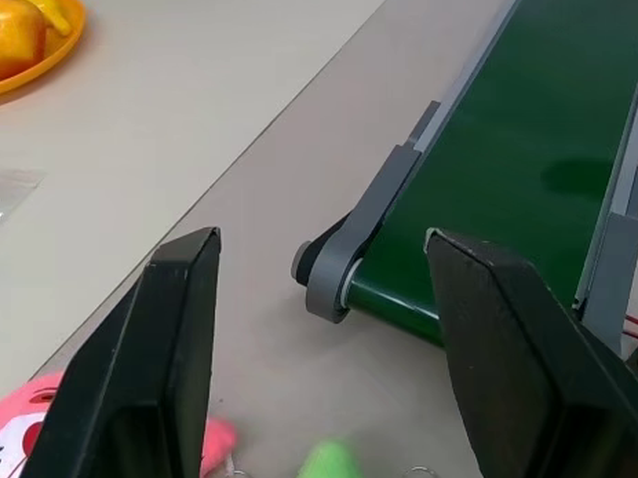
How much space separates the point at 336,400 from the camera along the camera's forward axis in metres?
0.257

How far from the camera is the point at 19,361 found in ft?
0.904

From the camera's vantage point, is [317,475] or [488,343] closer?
[488,343]

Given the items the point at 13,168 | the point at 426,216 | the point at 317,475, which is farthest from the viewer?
the point at 13,168

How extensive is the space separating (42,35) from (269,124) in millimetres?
215

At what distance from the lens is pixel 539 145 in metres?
0.271

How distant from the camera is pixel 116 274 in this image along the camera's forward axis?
0.311m

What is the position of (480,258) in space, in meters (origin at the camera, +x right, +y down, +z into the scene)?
(0.024, 0.003, 0.084)

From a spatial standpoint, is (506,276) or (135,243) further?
(135,243)

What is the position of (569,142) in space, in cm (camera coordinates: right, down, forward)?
(12.1, -4.7, 27.2)

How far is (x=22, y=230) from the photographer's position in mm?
333

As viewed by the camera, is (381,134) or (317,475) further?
(381,134)

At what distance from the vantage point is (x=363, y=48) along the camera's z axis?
45.6 cm

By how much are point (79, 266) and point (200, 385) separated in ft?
0.876

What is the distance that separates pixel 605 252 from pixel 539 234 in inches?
0.99

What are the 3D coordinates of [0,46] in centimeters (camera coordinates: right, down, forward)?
(-25.0, -15.2, 39.9)

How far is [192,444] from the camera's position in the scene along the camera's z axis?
7.2 centimetres

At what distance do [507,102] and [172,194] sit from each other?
0.209 metres

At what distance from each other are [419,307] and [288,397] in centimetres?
8.3

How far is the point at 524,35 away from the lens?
337mm

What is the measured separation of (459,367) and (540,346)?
26 mm

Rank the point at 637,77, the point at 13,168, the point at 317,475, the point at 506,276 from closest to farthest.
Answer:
the point at 506,276 → the point at 317,475 → the point at 637,77 → the point at 13,168

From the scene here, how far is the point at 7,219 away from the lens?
339 mm
